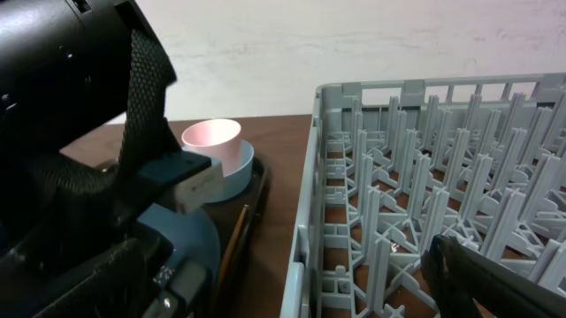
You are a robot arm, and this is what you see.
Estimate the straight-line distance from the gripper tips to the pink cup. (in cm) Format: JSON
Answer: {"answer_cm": 31.7}
